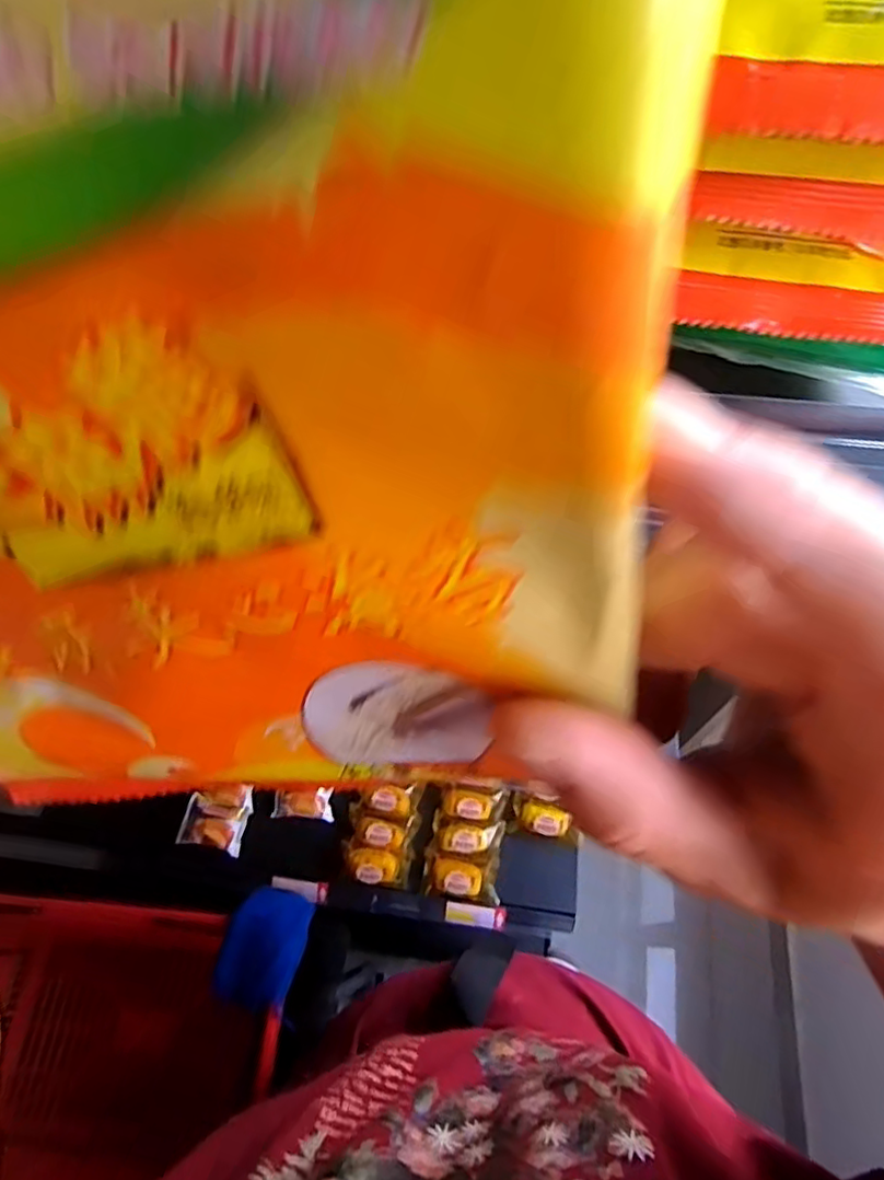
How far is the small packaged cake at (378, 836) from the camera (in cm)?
105.8
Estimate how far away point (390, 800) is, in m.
1.062
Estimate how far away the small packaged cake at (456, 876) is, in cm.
103.3
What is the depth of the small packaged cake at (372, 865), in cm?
103.5
